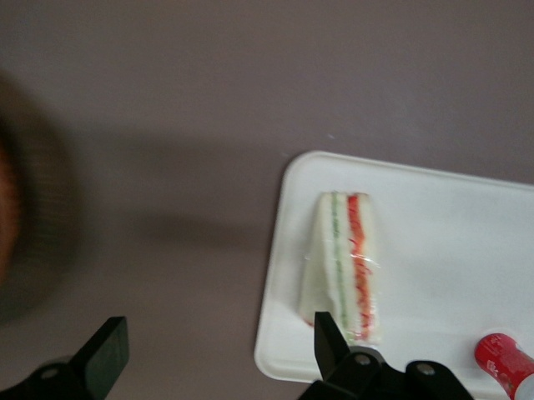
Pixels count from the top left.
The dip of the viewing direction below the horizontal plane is 78 degrees.
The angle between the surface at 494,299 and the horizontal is 1 degree.
